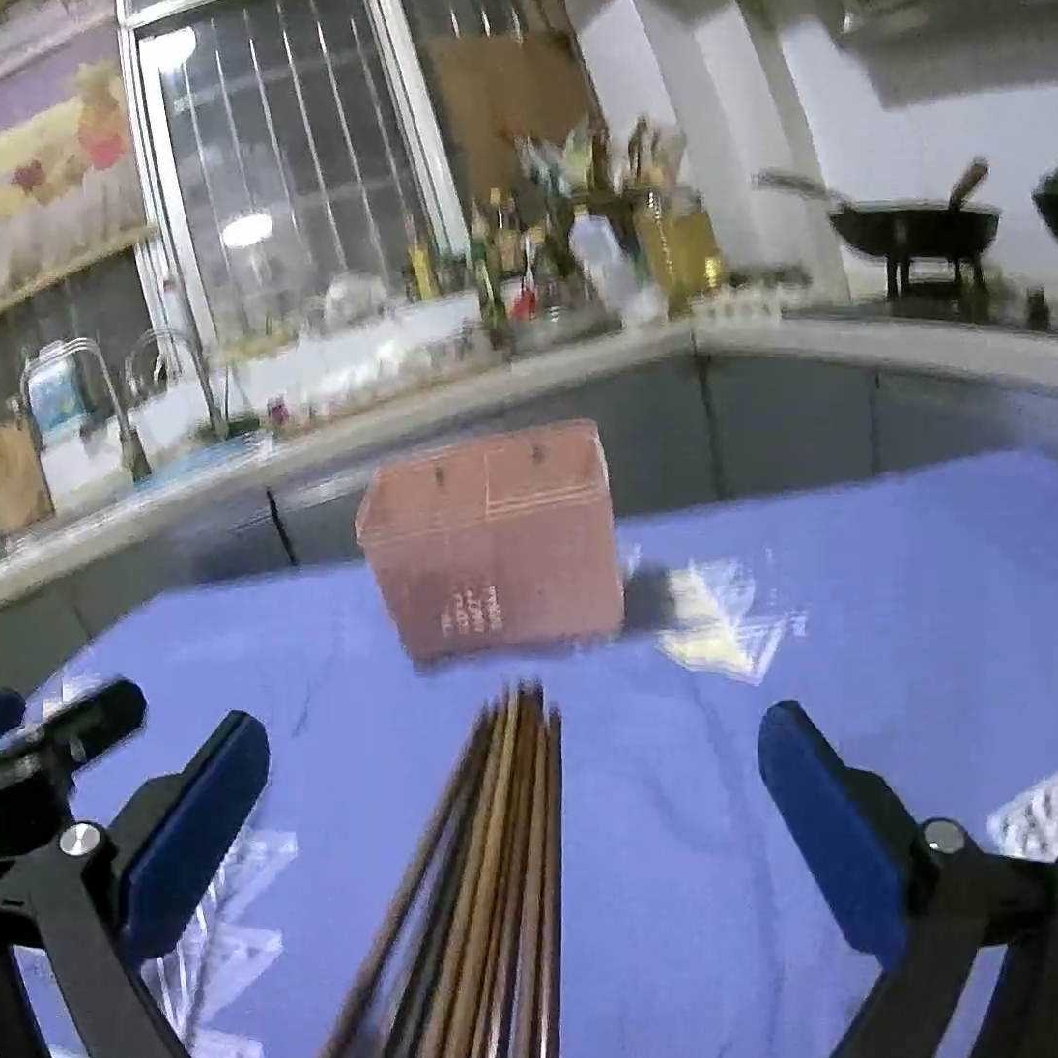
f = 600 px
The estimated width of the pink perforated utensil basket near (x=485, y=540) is 15.7 cm.
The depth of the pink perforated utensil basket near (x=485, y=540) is 37.3 cm.
